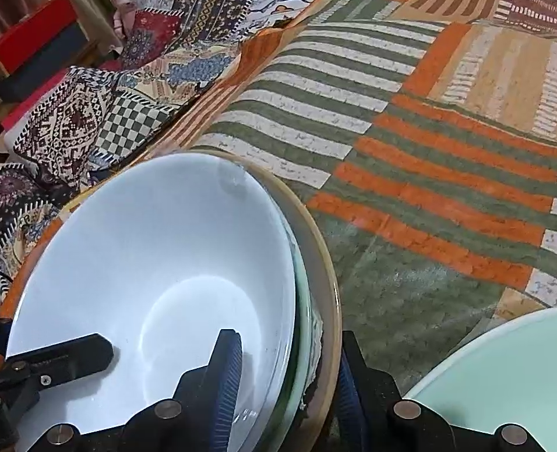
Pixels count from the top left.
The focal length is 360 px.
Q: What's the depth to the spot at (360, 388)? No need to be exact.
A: 82 millimetres
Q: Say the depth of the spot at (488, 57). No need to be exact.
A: 223 millimetres
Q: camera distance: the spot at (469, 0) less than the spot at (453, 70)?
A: no
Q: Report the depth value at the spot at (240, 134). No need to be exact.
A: 235 millimetres
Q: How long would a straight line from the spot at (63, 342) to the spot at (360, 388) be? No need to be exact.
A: 129 millimetres
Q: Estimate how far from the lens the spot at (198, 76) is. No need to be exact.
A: 553 millimetres
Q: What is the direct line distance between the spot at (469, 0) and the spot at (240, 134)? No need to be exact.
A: 468 millimetres
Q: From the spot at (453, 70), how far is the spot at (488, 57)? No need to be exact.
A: 38 millimetres
